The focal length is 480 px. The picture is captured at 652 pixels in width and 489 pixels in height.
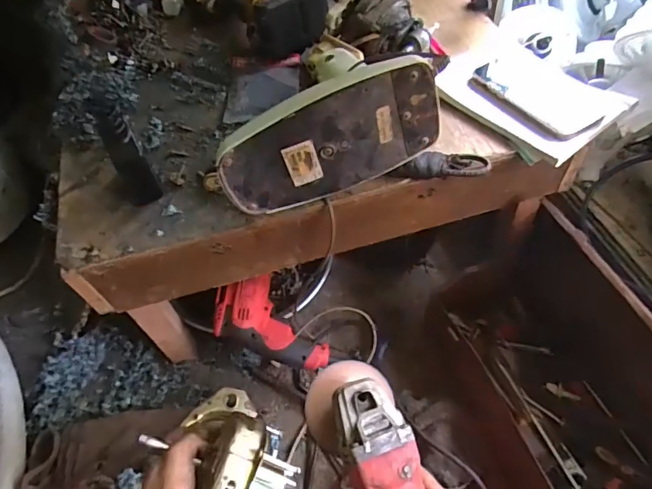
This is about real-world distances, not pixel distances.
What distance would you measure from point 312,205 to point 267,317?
0.234 meters

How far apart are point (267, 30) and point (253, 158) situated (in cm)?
29.3

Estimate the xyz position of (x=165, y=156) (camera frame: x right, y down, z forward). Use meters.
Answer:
(-0.203, -0.111, 0.610)

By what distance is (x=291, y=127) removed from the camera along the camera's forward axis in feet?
1.527

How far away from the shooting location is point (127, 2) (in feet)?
2.504

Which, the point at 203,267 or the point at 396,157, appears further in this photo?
the point at 203,267

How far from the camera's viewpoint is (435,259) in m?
0.857

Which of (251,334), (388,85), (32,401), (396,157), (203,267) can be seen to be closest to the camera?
(388,85)

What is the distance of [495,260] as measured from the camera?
746mm

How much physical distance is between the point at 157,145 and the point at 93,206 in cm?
11.3

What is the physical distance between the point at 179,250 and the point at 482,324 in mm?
467

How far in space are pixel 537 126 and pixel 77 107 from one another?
579 mm

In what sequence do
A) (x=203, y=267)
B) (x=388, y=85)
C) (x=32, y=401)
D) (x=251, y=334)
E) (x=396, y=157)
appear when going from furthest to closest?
(x=32, y=401) > (x=251, y=334) > (x=203, y=267) > (x=396, y=157) > (x=388, y=85)

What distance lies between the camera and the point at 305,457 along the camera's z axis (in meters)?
0.687

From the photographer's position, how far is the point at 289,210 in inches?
21.26

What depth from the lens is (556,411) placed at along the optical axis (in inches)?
25.10

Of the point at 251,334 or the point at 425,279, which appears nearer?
the point at 251,334

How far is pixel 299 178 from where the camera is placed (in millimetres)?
508

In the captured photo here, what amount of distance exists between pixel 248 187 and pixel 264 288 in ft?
0.788

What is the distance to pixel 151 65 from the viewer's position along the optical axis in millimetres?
709

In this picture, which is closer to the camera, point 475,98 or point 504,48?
point 475,98

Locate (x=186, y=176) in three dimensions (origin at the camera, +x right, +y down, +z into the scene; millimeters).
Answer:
(-168, -82, 577)

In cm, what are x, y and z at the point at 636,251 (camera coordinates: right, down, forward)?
(42.0, 0.9, 65.0)
